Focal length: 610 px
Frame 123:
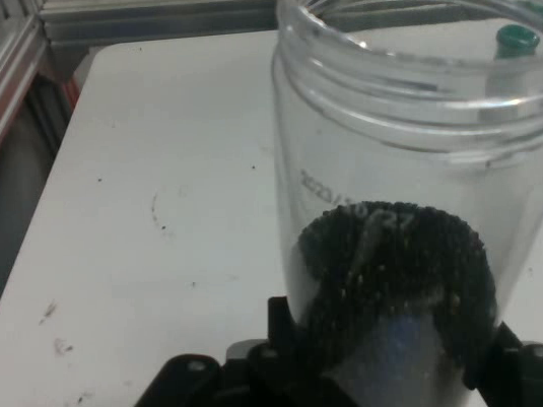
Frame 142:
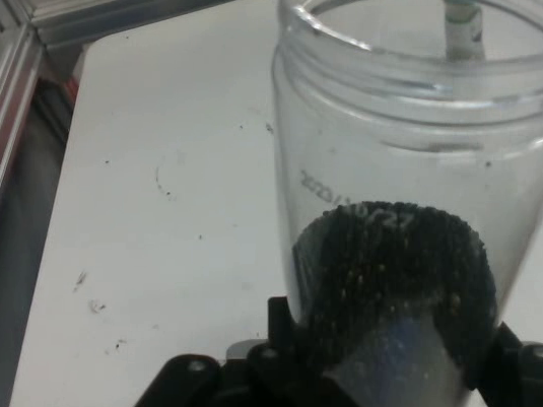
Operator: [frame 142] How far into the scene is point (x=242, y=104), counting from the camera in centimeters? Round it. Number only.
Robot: 63
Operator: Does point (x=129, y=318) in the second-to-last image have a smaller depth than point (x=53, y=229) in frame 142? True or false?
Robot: True
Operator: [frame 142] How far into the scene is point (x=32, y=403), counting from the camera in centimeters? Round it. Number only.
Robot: 44
